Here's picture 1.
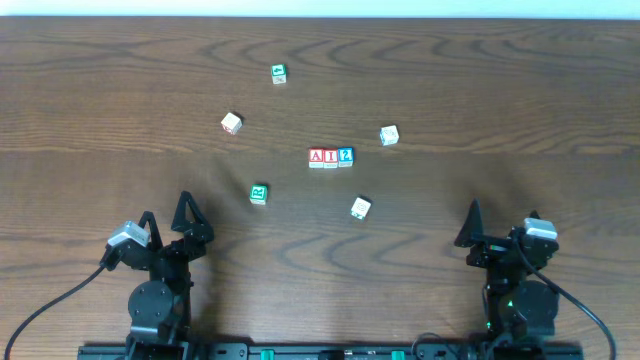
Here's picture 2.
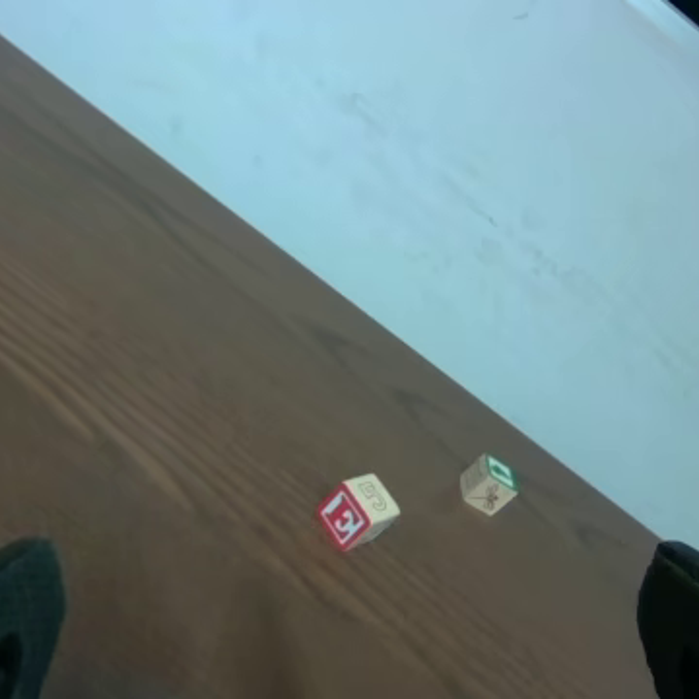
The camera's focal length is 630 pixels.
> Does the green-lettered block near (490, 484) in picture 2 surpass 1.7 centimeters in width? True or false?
true
